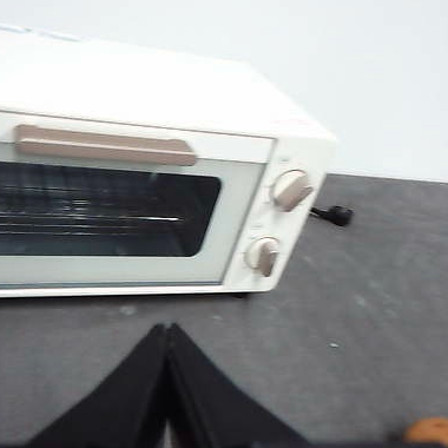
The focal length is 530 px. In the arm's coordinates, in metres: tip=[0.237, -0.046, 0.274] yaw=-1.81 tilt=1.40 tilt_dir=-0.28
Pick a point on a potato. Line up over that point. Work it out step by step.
Potato: pixel (446, 434)
Going straight down, the gripper lands: below the picture
Offset right in the picture ~ 0.272 m
Offset up in the picture ~ 0.192 m
Picture right, in the arm's axes = (cos(yaw), sin(yaw)) = (cos(-1.81), sin(-1.81)) = (-0.237, -0.972)
Picture up, in the arm's axes = (-sin(yaw), cos(yaw)) = (0.972, -0.237)
Move = offset right * picture right + offset up * picture up = 0.272 * (-0.237, -0.972) + 0.192 * (0.972, -0.237) = (0.122, -0.310) m
New position = tip + move = (0.237, -0.046) + (0.122, -0.310) = (0.359, -0.356) m
Distance to move = sqrt(0.122**2 + (-0.310)**2) = 0.333 m
Lined up to begin with (within 0.02 m)? 0.333 >= 0.02, so no
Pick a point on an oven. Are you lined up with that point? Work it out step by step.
Oven: pixel (99, 176)
Going straight down, the gripper lands: below the picture
Offset right in the picture ~ -0.033 m
Offset up in the picture ~ 0.308 m
Picture right, in the arm's axes = (cos(yaw), sin(yaw)) = (cos(-1.81), sin(-1.81)) = (-0.237, -0.972)
Picture up, in the arm's axes = (-sin(yaw), cos(yaw)) = (0.972, -0.237)
Move = offset right * picture right + offset up * picture up = -0.033 * (-0.237, -0.972) + 0.308 * (0.972, -0.237) = (0.307, -0.041) m
New position = tip + move = (0.237, -0.046) + (0.307, -0.041) = (0.544, -0.087) m
Distance to move = sqrt(0.307**2 + (-0.041)**2) = 0.310 m
Lined up (within 0.02 m)? 0.310 >= 0.02, so no
